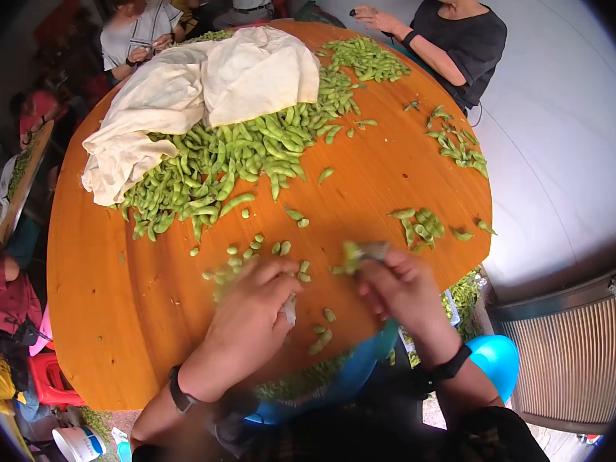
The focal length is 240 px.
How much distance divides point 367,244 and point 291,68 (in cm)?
29.1

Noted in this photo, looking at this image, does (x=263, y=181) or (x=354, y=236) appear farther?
(x=263, y=181)

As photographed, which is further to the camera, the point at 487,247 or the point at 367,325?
the point at 487,247

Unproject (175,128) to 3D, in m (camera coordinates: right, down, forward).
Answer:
(-0.206, -0.159, 0.303)

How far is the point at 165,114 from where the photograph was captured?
28.1 centimetres

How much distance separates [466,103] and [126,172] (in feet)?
3.367

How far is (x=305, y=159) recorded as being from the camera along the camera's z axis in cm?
38.0

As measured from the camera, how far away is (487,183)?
14.25 inches

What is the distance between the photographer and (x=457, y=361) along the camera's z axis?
0.679ft

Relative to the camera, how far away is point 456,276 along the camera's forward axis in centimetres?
30.7

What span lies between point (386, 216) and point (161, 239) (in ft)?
1.173

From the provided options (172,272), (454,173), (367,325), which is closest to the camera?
(367,325)

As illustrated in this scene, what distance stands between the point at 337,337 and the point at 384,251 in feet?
0.409

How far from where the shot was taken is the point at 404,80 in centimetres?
47.0

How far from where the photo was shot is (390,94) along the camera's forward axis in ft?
1.462

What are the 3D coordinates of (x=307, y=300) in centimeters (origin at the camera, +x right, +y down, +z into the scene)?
(-0.1, 9.0, 29.9)

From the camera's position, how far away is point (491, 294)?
1.039 m

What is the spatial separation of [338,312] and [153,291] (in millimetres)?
283

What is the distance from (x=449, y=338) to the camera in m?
0.209

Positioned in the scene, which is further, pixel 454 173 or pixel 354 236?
pixel 454 173

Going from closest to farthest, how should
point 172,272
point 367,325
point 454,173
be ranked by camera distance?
point 367,325 → point 172,272 → point 454,173

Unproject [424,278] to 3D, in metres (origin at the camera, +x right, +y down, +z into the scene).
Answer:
(0.121, 0.049, 0.222)

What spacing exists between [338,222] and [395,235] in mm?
85
